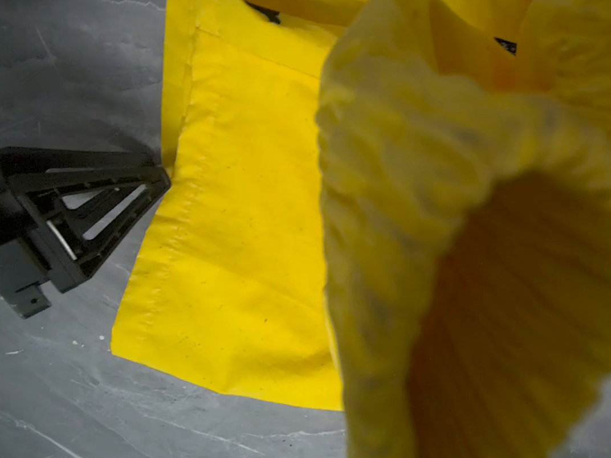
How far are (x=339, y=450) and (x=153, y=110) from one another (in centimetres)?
31.4

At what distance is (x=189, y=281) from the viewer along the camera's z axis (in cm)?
33.0

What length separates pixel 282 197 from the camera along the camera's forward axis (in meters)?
0.297

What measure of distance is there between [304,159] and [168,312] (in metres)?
0.157

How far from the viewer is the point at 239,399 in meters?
0.381

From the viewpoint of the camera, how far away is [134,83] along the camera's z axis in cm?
32.7

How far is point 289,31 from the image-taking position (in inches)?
9.70

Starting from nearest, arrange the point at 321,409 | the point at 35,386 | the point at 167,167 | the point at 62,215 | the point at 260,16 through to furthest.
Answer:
the point at 260,16 → the point at 62,215 → the point at 167,167 → the point at 321,409 → the point at 35,386

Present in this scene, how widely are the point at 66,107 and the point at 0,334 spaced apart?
0.711 ft

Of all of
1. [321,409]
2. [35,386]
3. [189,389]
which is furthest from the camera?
[35,386]

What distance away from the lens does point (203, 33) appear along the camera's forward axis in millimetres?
280

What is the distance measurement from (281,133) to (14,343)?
0.326m

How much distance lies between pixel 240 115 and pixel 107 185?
0.302 ft

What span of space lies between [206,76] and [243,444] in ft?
1.014

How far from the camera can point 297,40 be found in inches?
9.72

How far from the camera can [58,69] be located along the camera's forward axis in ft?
1.132

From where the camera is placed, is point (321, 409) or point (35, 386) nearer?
point (321, 409)

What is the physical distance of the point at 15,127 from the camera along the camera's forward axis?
371mm

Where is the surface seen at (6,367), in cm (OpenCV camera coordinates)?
(-26.4, 11.9, 45.1)

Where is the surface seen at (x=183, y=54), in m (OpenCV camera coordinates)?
(-0.082, -0.118, 0.307)

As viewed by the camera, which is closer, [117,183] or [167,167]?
[117,183]

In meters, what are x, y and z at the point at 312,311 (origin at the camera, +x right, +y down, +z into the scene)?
(0.009, 0.061, 0.311)
